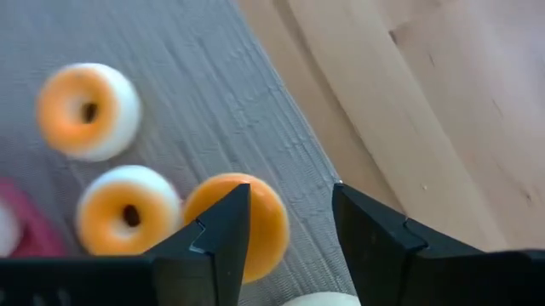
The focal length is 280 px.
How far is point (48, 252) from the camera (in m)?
0.14
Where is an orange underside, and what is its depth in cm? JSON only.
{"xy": [77, 86], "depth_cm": 13.1}
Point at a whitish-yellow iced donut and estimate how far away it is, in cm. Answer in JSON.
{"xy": [88, 99], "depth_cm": 13.2}
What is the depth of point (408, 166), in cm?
13.7
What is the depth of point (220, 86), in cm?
14.6
